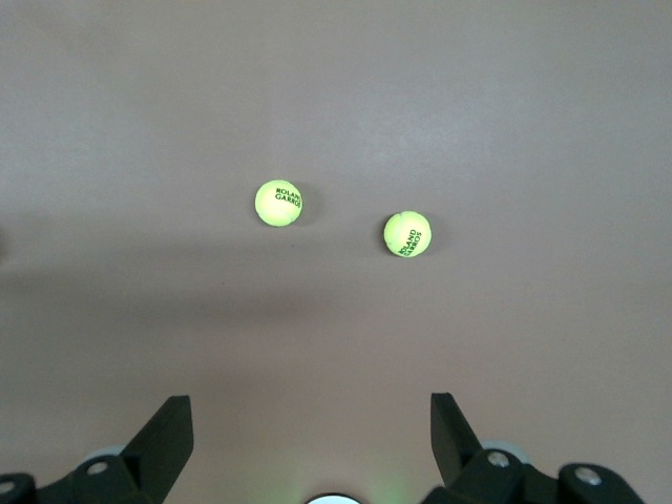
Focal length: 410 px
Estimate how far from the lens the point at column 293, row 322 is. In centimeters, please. 66.8 cm
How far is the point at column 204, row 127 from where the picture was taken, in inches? 24.3 in
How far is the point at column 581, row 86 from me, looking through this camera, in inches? 23.6 in
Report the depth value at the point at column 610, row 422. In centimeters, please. 69.0 cm
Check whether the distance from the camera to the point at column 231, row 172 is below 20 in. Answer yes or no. no
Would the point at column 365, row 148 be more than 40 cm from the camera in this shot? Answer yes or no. yes
